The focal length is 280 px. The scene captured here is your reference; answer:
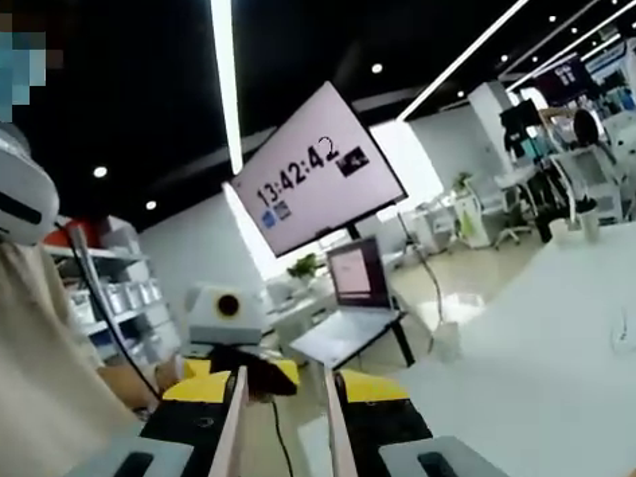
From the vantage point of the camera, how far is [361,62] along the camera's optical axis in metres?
3.109

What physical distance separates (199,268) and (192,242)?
17.39 inches

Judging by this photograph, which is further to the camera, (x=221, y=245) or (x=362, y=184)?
(x=221, y=245)

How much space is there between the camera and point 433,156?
521.2 cm

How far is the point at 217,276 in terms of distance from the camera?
14.214 feet

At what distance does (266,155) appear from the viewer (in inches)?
34.66

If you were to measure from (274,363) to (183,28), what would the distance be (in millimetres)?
2448

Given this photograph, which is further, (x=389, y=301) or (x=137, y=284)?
(x=137, y=284)

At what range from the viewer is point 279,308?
2.301m

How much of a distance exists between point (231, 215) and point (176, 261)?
121.5 cm

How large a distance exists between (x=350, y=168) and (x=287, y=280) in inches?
89.22

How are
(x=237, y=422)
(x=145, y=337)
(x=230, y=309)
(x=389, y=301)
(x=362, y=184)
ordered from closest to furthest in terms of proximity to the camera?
(x=237, y=422), (x=230, y=309), (x=362, y=184), (x=389, y=301), (x=145, y=337)

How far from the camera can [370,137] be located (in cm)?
65.5

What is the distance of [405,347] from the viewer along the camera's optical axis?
0.960 meters

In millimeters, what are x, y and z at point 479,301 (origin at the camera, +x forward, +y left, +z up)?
(2289, -1504, -568)

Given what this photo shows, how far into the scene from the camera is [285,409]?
2035mm

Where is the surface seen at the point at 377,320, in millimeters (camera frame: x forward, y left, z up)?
(838, -185, -250)

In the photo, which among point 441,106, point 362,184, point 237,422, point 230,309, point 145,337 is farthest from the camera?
point 441,106

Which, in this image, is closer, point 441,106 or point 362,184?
point 362,184

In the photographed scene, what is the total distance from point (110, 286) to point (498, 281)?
11.371 feet

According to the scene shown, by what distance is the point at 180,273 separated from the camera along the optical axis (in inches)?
168.54

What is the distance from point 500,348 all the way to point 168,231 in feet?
15.860

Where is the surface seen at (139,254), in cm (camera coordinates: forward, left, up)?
(276.6, 201.1, -18.1)
